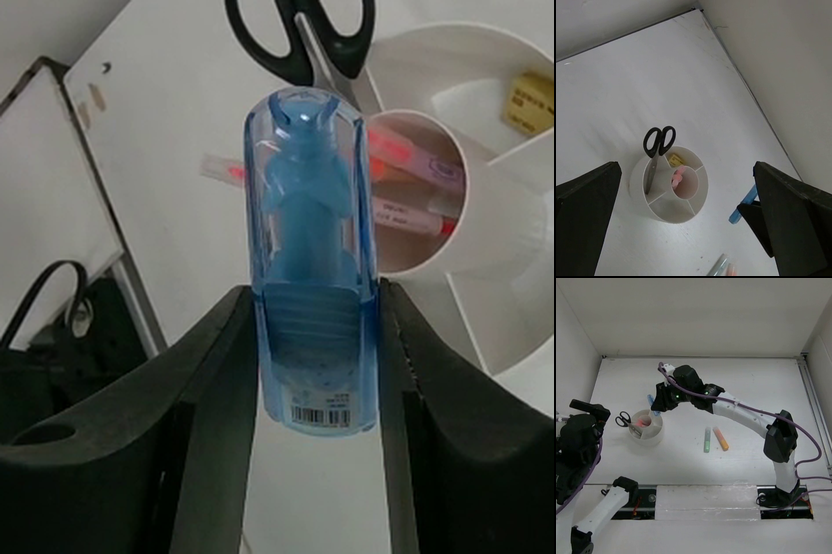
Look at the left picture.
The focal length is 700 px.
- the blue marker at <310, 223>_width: 24 millimeters
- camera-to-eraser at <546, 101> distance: 300 millimeters
